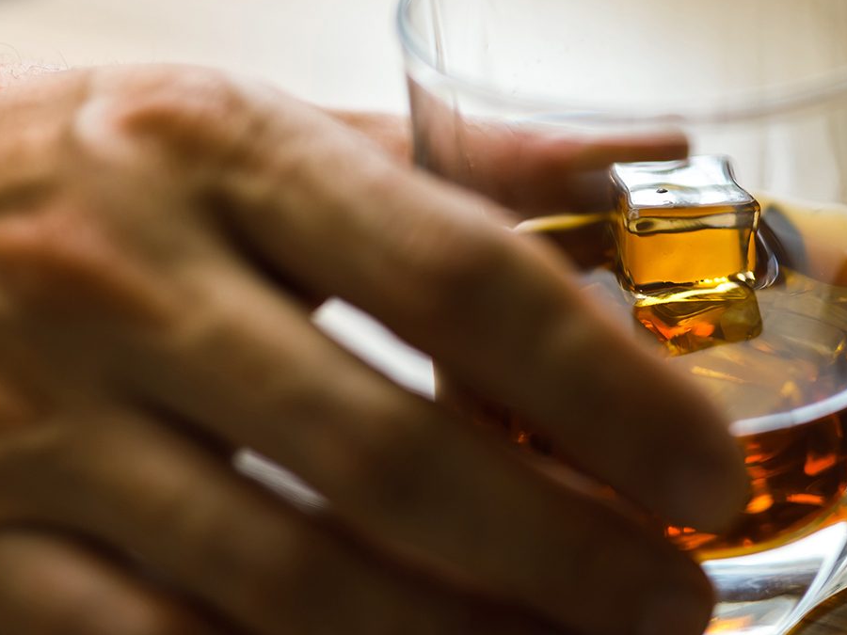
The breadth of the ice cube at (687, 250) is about 23 mm.
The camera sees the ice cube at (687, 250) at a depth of 384 mm.
